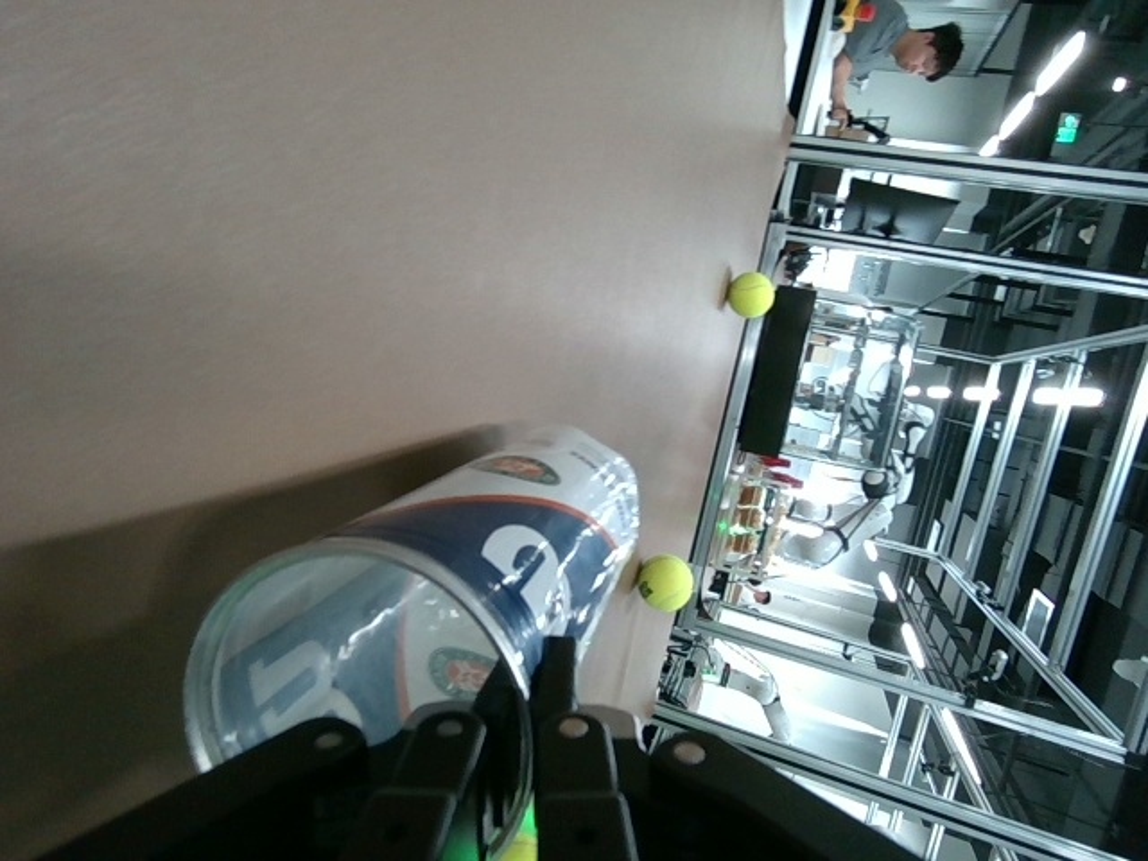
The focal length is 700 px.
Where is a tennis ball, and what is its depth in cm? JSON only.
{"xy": [664, 578], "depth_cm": 84.6}
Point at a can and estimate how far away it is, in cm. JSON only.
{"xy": [388, 617], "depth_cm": 20.0}
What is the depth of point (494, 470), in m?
0.201
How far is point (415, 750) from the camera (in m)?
0.108
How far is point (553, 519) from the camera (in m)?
0.186
